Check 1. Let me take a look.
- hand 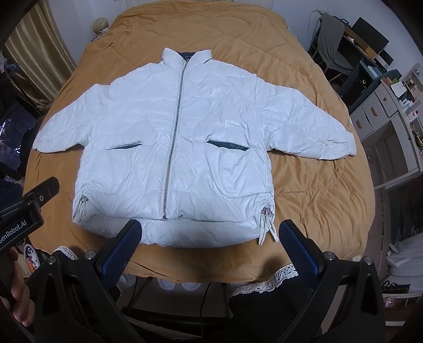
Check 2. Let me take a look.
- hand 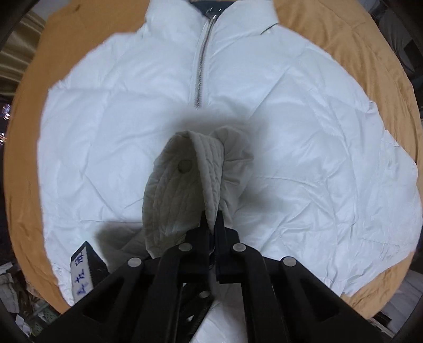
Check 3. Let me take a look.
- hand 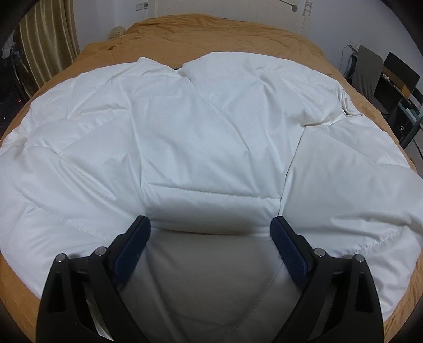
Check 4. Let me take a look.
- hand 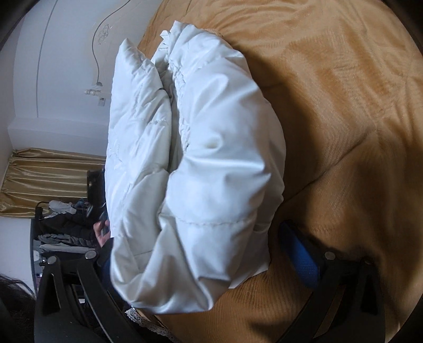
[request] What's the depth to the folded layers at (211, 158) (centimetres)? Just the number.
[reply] 6
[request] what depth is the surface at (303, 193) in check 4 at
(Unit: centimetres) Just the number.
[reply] 10
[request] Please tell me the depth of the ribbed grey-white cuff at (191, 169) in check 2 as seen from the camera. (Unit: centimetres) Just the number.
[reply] 13
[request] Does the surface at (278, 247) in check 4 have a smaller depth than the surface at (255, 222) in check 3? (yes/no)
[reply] yes
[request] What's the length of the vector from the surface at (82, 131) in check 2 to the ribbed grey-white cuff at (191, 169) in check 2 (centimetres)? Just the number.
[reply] 17
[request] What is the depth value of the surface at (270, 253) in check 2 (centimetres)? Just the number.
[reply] 16
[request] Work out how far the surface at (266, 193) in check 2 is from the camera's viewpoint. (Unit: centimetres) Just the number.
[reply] 17
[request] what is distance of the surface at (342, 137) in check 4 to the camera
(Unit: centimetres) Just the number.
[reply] 8
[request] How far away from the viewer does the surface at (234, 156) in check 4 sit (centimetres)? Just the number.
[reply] 6
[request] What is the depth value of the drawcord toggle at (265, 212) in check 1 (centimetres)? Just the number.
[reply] 35
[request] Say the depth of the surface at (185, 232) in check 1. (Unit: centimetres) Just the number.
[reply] 33
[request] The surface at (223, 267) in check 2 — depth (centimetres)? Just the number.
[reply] 7
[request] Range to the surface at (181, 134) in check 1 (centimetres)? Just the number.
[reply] 45
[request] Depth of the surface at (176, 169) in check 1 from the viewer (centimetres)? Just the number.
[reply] 40
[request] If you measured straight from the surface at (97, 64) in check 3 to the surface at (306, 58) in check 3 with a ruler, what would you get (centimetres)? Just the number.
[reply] 108
